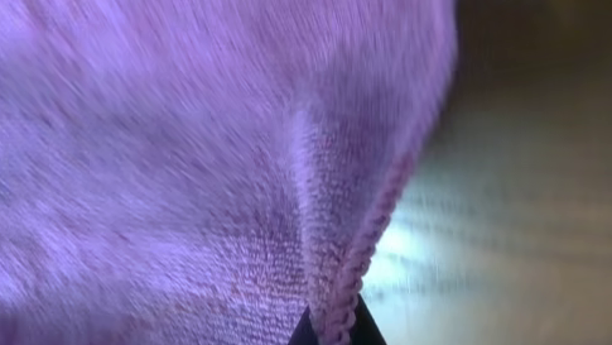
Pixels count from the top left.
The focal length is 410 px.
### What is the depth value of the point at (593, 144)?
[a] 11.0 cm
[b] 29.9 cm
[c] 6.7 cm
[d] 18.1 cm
[a] 11.0 cm

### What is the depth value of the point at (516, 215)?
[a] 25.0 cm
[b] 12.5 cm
[b] 12.5 cm

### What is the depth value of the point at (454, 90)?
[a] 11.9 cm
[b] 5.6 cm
[a] 11.9 cm

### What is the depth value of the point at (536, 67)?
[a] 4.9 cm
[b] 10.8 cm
[b] 10.8 cm

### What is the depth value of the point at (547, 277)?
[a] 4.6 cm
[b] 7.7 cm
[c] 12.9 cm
[c] 12.9 cm

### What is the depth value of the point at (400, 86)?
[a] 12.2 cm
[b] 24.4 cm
[a] 12.2 cm

